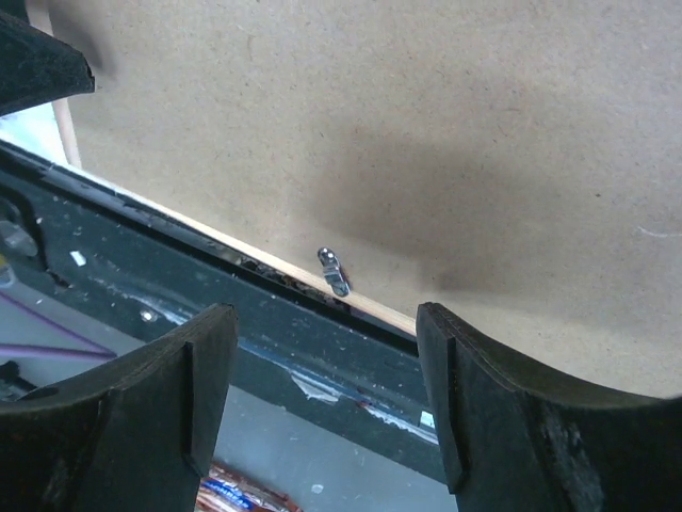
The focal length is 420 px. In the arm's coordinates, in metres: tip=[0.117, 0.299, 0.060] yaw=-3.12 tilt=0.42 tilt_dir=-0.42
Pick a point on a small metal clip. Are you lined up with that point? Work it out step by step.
Small metal clip: at (333, 272)
Spot straight below the gripper: (354, 265)
Gap right in the image ≈ -0.008 m
Gap up in the image ≈ -0.004 m
Image right, in the arm's axes = (cos(yaw), sin(yaw)) = (cos(-3.12), sin(-3.12)) = (-1.000, -0.022)
Image up, in the arm's axes = (-sin(yaw), cos(yaw)) = (0.022, -1.000)
Move = gap right × image right + gap up × image up = -0.008 × (-1.000, -0.022) + (-0.004) × (0.022, -1.000) = (0.008, 0.004) m
New position = tip + move = (0.117, 0.299) + (0.008, 0.004) = (0.125, 0.303) m
Distance to move = √(0.008² + 0.004²) = 0.009 m
Lined up (within 0.02 m)? 0.009 < 0.02, so yes
